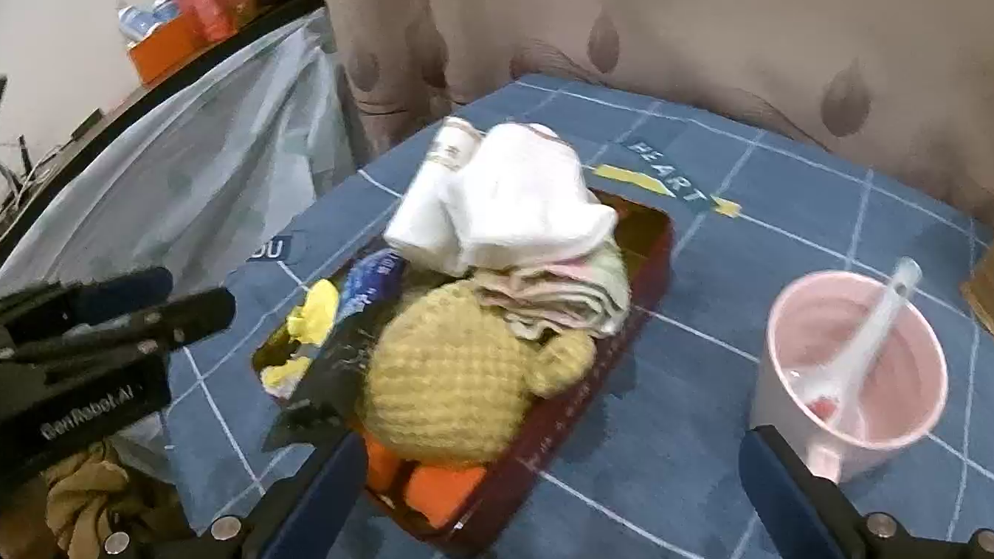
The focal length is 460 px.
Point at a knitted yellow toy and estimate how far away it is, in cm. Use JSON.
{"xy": [455, 382], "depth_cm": 19.0}
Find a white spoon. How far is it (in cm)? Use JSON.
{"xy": [829, 389], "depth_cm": 20.6}
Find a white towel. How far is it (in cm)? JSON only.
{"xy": [418, 232], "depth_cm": 22.6}
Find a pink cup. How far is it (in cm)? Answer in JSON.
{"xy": [816, 315], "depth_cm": 20.5}
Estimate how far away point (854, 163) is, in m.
0.39
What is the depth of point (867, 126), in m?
0.36
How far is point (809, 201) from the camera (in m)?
0.35
